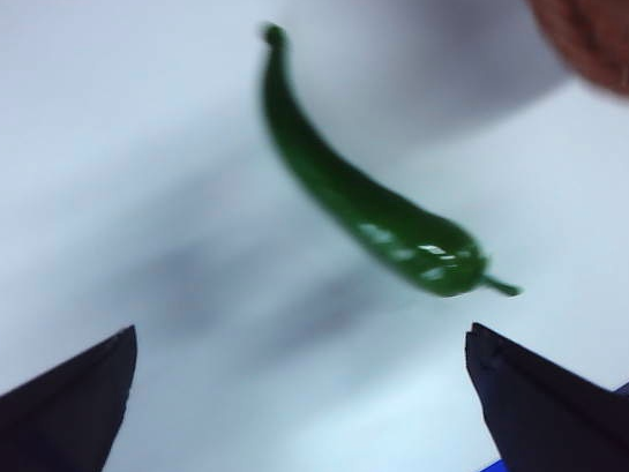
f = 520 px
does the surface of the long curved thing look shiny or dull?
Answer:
shiny, with bright highlights
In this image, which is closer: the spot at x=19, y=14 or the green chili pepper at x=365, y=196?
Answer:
the green chili pepper at x=365, y=196
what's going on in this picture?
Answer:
a shiny green chili pepper lies on a white surface between open dark gripper fingers, with part of a reddish-brown object in the top right corner.
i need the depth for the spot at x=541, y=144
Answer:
26.7 cm
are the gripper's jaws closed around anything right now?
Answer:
no, they're open
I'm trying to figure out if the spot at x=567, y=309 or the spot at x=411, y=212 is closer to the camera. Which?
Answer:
the spot at x=411, y=212
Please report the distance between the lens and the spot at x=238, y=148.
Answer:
25.8 cm
